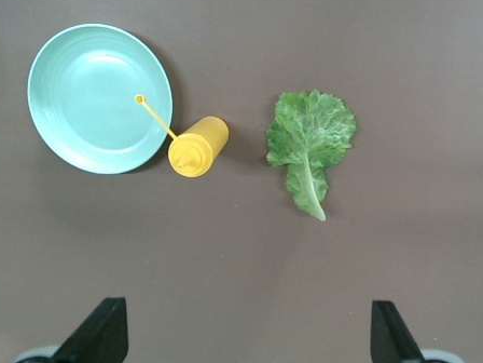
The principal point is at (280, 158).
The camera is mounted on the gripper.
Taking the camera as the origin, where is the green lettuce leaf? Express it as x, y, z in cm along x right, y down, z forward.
4.3, -3.9, 55.2
